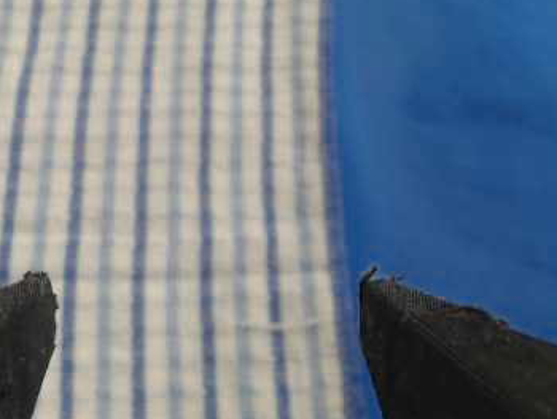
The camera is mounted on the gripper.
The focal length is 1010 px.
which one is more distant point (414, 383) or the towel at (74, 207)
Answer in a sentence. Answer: Between the towel at (74, 207) and point (414, 383), the one that lies farther from the camera is the towel at (74, 207).
